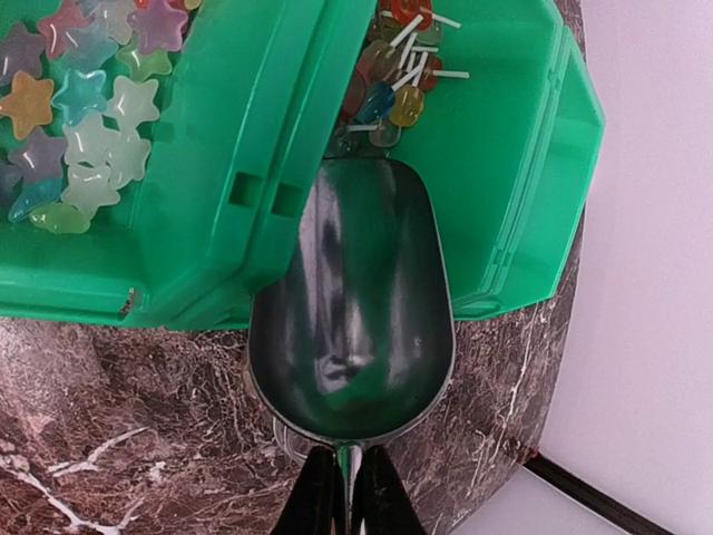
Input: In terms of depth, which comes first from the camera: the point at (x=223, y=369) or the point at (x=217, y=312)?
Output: The point at (x=217, y=312)
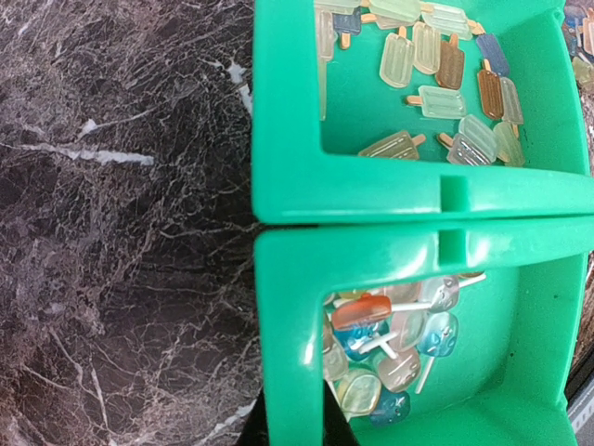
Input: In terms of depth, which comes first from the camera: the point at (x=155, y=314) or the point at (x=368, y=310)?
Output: The point at (x=368, y=310)
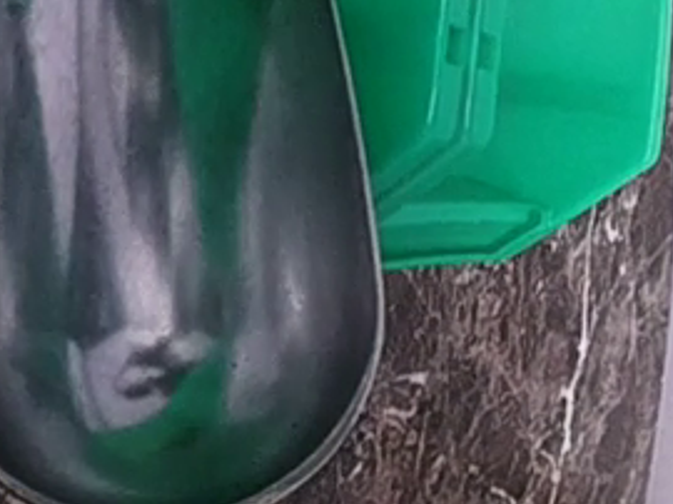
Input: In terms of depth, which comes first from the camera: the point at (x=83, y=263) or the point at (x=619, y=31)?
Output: The point at (x=83, y=263)
